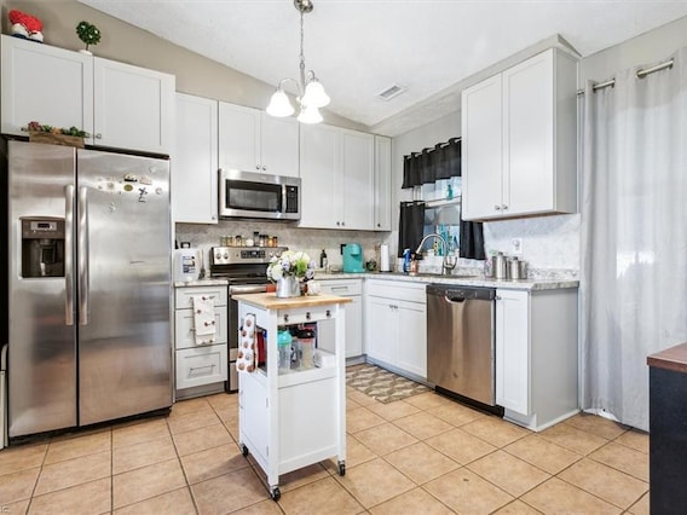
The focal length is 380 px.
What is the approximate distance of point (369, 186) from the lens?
182 inches

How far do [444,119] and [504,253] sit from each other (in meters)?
1.62

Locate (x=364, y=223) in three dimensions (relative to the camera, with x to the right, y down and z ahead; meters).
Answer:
(0.26, -0.41, 4.58)

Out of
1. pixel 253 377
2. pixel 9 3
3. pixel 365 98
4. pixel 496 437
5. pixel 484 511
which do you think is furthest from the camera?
pixel 365 98

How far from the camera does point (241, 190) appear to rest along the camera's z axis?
3.71m

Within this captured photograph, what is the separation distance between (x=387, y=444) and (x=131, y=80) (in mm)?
3211

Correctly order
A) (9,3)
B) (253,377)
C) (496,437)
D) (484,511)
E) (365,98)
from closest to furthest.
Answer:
(484,511), (253,377), (496,437), (9,3), (365,98)

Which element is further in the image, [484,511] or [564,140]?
[564,140]

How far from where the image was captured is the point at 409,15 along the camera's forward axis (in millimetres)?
2762

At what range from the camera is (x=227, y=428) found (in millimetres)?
2672

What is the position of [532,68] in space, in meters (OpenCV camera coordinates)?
(1.39, -1.39, 2.78)

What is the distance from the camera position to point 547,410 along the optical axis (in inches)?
103

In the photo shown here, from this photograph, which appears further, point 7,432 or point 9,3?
point 9,3

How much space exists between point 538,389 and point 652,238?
4.05 feet

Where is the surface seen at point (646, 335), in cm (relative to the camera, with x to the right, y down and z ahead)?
(199, 51, 247)

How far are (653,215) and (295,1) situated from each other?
2.84 meters

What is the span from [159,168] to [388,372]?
2.75m

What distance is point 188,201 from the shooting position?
3524 millimetres

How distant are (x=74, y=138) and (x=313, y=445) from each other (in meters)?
2.53

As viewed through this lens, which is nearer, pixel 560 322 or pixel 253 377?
pixel 253 377

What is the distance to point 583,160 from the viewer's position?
2.81 meters

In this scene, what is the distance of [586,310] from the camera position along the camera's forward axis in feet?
9.14

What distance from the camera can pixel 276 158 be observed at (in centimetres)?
396
